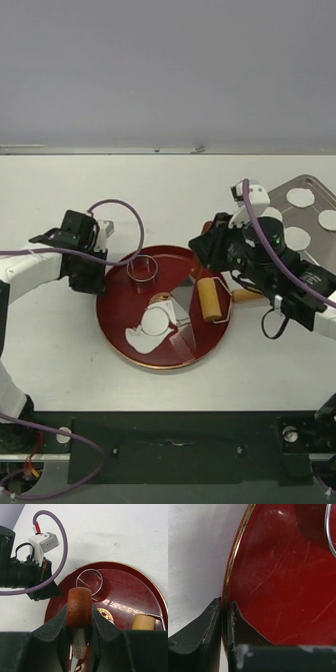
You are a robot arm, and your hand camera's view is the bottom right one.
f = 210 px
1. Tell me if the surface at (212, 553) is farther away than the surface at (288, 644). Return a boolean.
False
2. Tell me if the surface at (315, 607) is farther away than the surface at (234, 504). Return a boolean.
True
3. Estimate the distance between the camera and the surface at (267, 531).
Approx. 0.126 m.
